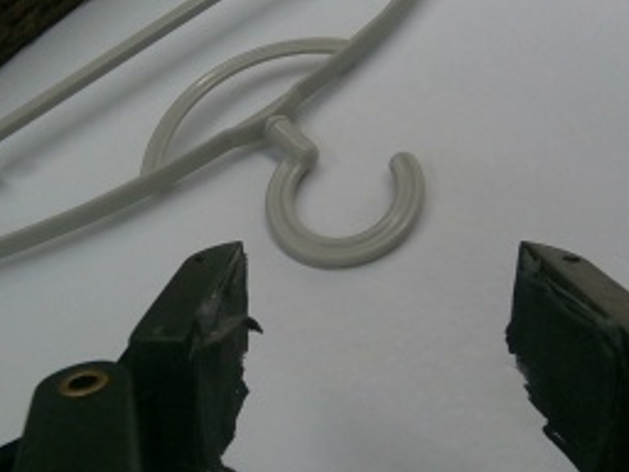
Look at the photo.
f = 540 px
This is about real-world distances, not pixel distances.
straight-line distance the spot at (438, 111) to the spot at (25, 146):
21.7 centimeters
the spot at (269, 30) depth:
30.6 centimeters
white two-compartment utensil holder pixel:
white two-compartment utensil holder not visible
